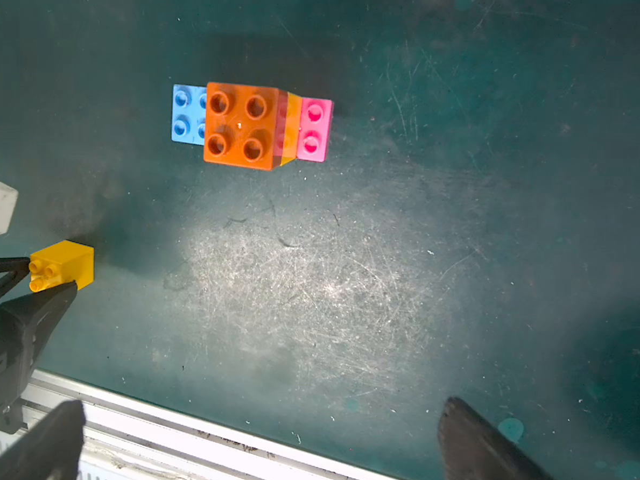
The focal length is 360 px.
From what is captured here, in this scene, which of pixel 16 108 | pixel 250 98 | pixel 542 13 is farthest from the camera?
pixel 16 108

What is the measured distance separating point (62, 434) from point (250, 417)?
0.890 feet

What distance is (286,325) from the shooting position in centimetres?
30.1

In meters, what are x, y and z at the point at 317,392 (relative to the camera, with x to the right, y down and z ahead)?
(-0.004, 0.117, 0.314)

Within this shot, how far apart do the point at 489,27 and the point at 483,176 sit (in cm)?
8.4

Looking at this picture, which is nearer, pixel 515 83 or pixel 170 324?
pixel 515 83

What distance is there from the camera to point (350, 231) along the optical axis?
0.907 feet

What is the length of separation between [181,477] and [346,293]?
0.811 feet

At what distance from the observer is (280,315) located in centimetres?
30.0

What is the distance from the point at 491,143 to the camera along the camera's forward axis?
254 millimetres

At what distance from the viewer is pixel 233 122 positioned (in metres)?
0.148

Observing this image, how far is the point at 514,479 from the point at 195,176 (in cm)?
25.6

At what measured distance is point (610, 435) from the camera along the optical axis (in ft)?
0.973

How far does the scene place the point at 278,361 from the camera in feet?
1.020

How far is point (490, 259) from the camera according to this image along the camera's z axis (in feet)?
0.895

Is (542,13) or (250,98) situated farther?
(542,13)

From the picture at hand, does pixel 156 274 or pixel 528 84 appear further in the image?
pixel 156 274

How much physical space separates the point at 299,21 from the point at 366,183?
0.376ft

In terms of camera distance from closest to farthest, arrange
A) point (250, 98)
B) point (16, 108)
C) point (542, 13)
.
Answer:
1. point (250, 98)
2. point (542, 13)
3. point (16, 108)

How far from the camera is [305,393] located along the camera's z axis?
31.5cm

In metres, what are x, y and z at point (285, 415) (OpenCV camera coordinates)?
(-0.032, 0.142, 0.323)

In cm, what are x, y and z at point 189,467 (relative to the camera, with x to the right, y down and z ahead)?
(-12.9, 20.7, 34.6)

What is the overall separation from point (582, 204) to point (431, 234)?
0.086 metres
